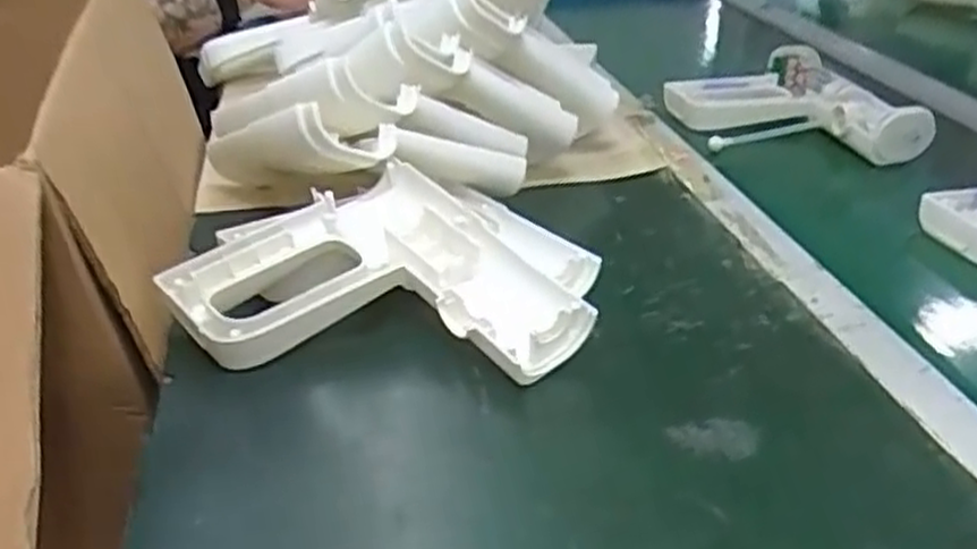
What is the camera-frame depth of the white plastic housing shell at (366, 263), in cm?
55.0
